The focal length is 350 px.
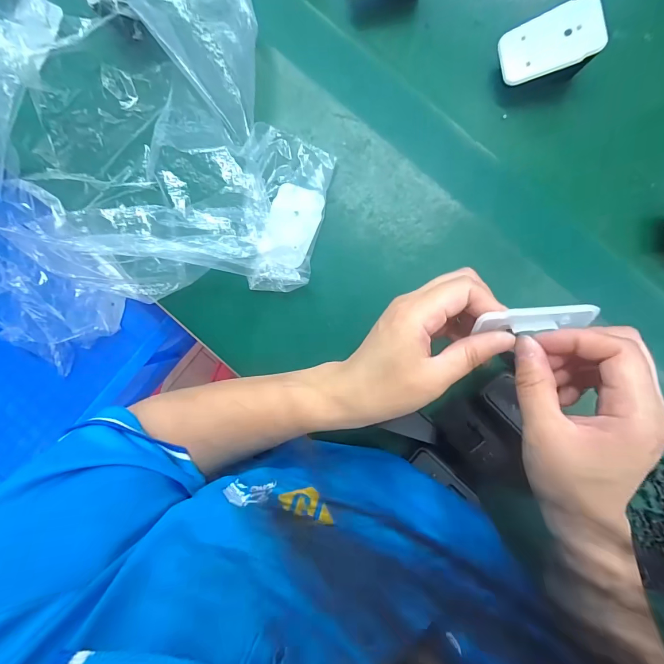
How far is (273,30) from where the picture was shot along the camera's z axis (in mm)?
318

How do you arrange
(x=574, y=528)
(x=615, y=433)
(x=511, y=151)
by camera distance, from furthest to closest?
(x=511, y=151) → (x=574, y=528) → (x=615, y=433)

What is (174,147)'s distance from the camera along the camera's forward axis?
0.287 m

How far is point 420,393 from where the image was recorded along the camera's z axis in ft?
0.674

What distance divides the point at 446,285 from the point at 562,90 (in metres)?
0.242

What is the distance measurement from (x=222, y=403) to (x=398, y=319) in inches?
6.14

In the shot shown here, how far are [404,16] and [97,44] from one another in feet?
0.900

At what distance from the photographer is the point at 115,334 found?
0.610 meters

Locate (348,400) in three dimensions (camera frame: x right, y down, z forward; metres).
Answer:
(0.010, 0.042, 0.214)

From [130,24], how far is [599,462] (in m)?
0.469

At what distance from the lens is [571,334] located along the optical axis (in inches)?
7.75

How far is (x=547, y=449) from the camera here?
19.3 cm

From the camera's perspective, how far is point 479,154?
30.1 centimetres

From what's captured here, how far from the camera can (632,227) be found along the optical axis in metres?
0.300

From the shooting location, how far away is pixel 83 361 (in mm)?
615

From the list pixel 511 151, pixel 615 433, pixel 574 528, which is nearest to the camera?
pixel 615 433

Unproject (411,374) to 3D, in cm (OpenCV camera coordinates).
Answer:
(4.6, 2.5, 20.3)

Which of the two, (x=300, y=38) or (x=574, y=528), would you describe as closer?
(x=574, y=528)

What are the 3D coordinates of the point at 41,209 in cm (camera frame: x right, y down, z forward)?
(-26.7, -11.3, 31.9)

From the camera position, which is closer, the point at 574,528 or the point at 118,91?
the point at 574,528

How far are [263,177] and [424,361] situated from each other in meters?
0.222

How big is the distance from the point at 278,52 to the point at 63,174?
23.2 cm

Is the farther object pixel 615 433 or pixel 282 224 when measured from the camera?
pixel 282 224
